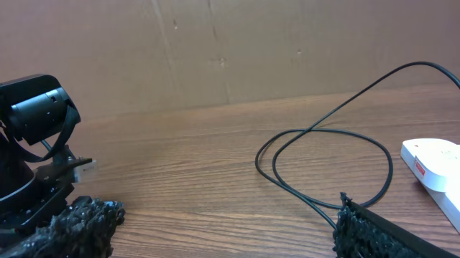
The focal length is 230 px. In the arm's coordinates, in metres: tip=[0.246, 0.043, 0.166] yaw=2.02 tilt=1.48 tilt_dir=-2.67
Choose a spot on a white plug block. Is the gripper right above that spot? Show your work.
White plug block: pixel (430, 155)
Where the gripper would land: below the image
Error right in the image ~ 0.222 m
Error up in the image ~ 0.166 m
Image right, in the arm's axes = (cos(yaw), sin(yaw)) = (cos(2.02), sin(2.02)) = (-0.434, 0.901)
Image up, in the arm's axes = (-sin(yaw), cos(yaw)) = (-0.901, -0.434)
Move = error right * image right + error up * image up = 0.222 * (-0.434, 0.901) + 0.166 * (-0.901, -0.434) = (-0.246, 0.128) m
Goal = tip + move = (0.246, 0.043) + (-0.246, 0.128) = (0.000, 0.171) m
Distance to move = sqrt((-0.246)**2 + 0.128**2) = 0.277 m
Lined up (within 0.02 m)? 0.277 >= 0.02, so no
